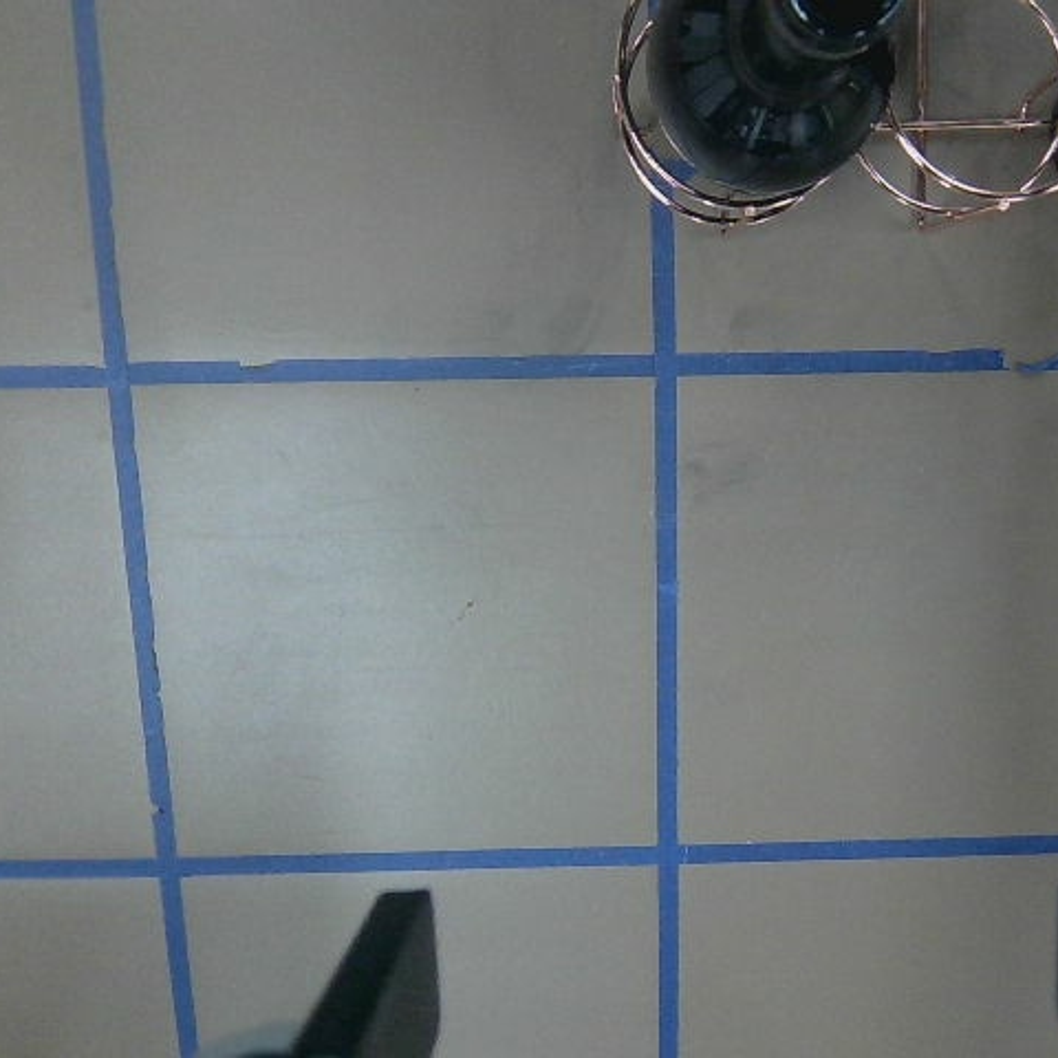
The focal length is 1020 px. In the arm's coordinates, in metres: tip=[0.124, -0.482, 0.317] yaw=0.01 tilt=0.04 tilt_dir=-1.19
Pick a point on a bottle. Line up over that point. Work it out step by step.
Bottle: pixel (770, 89)
Going straight down, the gripper lands at: (681, 564)
Error right in the image: about 0.021 m
Error up in the image: about 0.157 m
Image right, in the arm's axes = (cos(yaw), sin(yaw)) = (cos(0.01), sin(0.01)) = (1.000, 0.010)
Image up, in the arm's axes = (-sin(yaw), cos(yaw)) = (-0.010, 1.000)
Move = error right * image right + error up * image up = 0.021 * (1.000, 0.010) + 0.157 * (-0.010, 1.000) = (0.019, 0.157) m
Target = tip + move = (0.124, -0.482) + (0.019, 0.157) = (0.143, -0.325) m
Length of the move = sqrt(0.019^2 + 0.157^2) = 0.158 m
Lined up already (within 0.02 m)? 0.158 >= 0.02, so no
